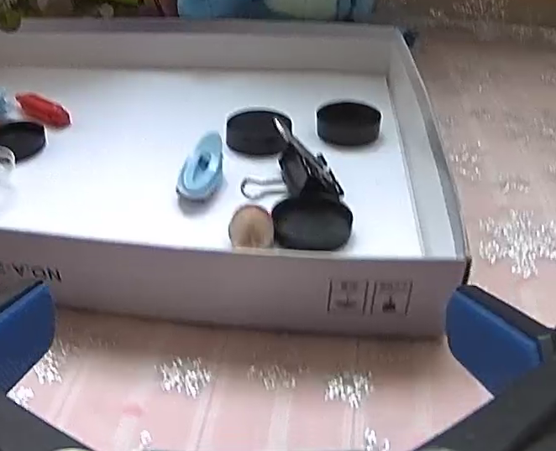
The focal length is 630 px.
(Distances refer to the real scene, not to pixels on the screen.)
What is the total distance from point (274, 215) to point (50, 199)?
4.04 inches

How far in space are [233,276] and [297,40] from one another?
0.740 ft

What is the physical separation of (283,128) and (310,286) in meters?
0.122

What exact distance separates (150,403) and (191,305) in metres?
0.037

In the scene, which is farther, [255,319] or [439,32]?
[439,32]

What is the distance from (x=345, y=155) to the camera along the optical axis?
0.308m

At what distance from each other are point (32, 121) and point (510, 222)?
245 mm

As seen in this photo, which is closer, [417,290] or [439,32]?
[417,290]

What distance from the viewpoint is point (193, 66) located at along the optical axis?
0.389 meters

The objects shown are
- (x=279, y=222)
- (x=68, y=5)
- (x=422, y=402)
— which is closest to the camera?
(x=422, y=402)

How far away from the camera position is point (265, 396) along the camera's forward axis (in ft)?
0.629

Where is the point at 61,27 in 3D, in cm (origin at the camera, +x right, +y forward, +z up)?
(-14.4, 38.2, 12.9)

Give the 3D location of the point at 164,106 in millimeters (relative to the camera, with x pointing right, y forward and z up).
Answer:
(-65, 347, 68)

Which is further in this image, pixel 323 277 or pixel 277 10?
pixel 277 10

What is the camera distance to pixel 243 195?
27.8 cm

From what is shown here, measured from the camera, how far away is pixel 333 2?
384mm

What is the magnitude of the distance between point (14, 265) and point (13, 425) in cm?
15.1

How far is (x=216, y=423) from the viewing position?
0.601 feet

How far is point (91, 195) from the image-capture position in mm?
275

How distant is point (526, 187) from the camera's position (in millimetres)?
289

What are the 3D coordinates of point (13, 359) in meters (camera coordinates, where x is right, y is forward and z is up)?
(-0.048, 0.105, -0.026)

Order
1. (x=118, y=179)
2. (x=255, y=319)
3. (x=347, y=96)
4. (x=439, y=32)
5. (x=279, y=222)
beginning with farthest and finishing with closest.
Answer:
(x=439, y=32) → (x=347, y=96) → (x=118, y=179) → (x=279, y=222) → (x=255, y=319)

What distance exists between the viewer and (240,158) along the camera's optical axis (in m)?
0.303
